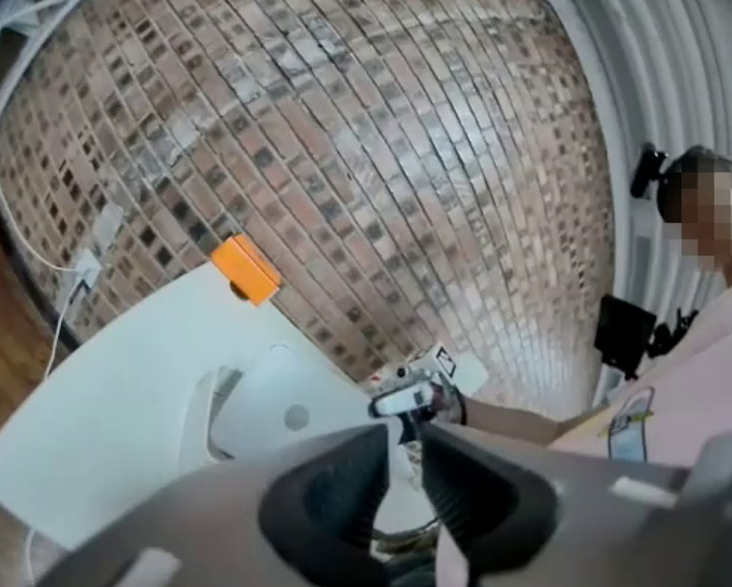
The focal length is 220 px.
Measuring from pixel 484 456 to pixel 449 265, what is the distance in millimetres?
685

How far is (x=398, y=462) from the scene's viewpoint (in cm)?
55.7

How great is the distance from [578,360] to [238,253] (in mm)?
2053

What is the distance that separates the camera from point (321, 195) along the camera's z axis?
0.55m

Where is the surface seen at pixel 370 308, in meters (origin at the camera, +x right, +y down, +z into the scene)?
(0.013, 0.045, 0.682)

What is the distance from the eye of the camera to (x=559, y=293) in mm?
865

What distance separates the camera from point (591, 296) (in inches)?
37.66

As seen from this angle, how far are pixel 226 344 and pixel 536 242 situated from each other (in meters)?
1.03

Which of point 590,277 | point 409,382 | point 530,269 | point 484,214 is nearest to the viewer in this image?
point 409,382

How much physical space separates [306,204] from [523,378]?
1.34 metres

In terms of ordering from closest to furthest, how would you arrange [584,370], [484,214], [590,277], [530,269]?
[484,214]
[530,269]
[590,277]
[584,370]

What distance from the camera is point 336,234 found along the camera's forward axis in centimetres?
59.1

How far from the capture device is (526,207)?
674 millimetres

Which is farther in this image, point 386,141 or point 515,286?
point 515,286

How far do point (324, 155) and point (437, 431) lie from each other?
0.61 m

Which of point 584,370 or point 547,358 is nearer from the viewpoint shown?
point 547,358

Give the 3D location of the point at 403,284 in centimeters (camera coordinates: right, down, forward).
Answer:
(11.4, -2.8, 68.0)

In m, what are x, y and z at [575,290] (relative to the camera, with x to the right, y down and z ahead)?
(1.102, -0.045, 0.894)

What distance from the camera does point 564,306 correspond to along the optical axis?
91.2 centimetres

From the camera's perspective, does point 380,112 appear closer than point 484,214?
Yes

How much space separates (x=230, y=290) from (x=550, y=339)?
1.42m

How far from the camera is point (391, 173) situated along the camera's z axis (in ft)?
1.85

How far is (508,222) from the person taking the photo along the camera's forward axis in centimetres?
68.1
